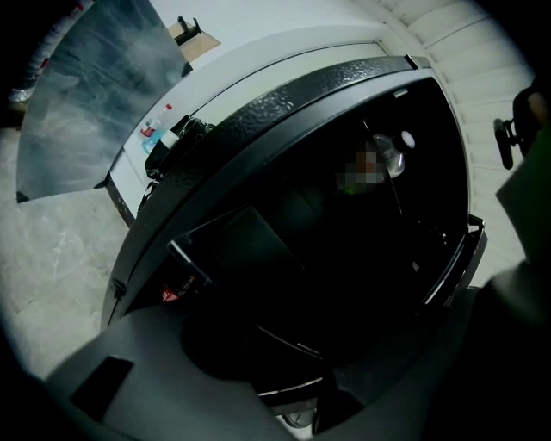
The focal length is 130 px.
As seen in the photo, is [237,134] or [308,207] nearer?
[237,134]

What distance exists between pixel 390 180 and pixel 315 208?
24.0 cm

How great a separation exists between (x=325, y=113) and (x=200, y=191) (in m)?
0.078

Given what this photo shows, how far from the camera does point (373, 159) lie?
0.568ft

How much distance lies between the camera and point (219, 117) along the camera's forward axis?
591 mm

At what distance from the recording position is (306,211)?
1.292 feet

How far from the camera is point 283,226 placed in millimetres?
396

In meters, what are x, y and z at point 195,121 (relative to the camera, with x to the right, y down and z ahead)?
(-0.301, -0.357, 0.357)

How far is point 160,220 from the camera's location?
5.9cm

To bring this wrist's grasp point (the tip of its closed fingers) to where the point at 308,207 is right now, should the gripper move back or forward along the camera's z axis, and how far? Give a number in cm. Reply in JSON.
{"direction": "forward", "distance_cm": 28.2}

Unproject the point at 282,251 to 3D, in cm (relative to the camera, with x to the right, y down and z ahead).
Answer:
(1.6, 10.3, 40.8)

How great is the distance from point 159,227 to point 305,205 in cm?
36.6

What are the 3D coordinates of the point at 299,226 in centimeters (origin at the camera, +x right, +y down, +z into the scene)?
(6.7, 2.2, 40.1)

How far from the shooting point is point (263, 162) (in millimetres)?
61

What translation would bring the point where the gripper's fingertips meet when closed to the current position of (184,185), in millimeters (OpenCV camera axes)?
(-56, -71, -53)

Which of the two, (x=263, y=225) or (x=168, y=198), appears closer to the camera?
(x=168, y=198)

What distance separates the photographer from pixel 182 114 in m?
0.531

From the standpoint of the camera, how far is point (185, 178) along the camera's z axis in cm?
5.7

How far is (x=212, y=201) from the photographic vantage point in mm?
72

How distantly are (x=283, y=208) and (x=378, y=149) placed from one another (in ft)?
0.913

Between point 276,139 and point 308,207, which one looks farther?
point 308,207

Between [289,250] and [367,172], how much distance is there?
1.001 feet

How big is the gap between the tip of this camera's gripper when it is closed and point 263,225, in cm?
28.2

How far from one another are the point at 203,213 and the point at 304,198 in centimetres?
34.0
